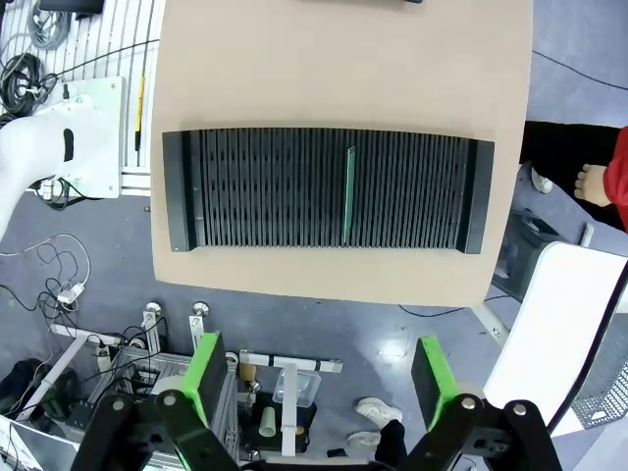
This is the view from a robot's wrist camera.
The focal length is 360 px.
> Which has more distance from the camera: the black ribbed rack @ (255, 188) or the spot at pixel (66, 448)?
Probably the spot at pixel (66, 448).
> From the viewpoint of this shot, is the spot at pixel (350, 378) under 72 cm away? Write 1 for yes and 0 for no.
0
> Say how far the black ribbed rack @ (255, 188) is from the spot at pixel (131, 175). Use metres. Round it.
0.32 m or so.
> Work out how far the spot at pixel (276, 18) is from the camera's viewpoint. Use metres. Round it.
About 0.44 m.
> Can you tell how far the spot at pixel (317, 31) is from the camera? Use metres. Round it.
That's 0.45 m.
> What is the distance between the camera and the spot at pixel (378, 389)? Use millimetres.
That's 1805 mm.
